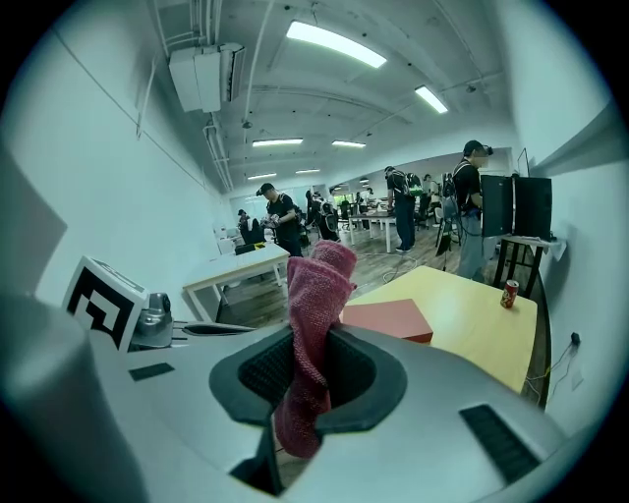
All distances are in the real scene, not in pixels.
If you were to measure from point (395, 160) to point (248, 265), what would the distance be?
17.652 ft

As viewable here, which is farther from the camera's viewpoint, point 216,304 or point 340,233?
point 340,233

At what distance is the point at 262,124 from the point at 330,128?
1.981 metres

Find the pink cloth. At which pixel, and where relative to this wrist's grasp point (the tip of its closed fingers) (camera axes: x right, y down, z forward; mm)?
(317, 286), offset (10, -27, -13)

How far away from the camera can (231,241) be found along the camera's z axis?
10.174ft

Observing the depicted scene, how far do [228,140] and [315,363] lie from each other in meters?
5.061

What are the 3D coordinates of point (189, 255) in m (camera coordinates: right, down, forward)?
(-1.379, 0.105, 1.374)

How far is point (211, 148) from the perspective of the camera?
2.215 metres

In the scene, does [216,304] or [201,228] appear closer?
[216,304]

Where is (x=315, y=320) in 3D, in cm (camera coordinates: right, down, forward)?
(0.2, 4.7, 8.8)

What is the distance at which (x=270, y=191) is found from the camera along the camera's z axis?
6.568 feet

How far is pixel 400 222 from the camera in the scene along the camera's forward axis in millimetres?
2488

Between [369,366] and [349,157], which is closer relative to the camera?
[369,366]

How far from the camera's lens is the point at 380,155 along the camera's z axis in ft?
14.807

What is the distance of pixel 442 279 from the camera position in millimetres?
569

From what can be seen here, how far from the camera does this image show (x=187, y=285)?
0.988 meters

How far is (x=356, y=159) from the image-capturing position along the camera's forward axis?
5.380 meters

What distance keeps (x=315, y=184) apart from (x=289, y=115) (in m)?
3.020
